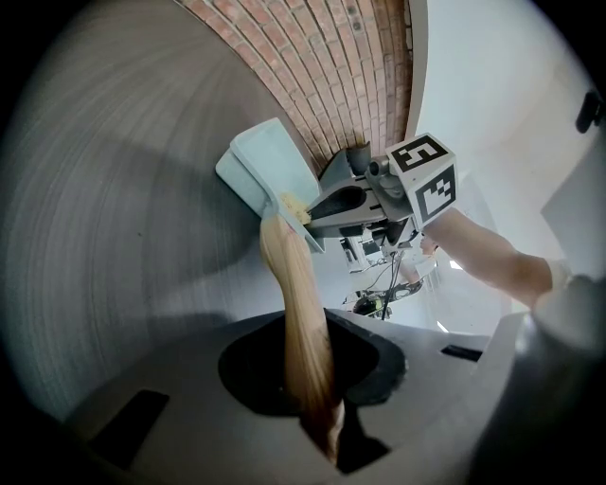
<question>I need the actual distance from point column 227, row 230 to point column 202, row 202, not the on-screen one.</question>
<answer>3 centimetres</answer>
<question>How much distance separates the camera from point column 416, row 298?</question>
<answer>313 centimetres</answer>
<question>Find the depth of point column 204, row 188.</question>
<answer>9 centimetres</answer>
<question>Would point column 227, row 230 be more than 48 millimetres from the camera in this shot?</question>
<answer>yes</answer>
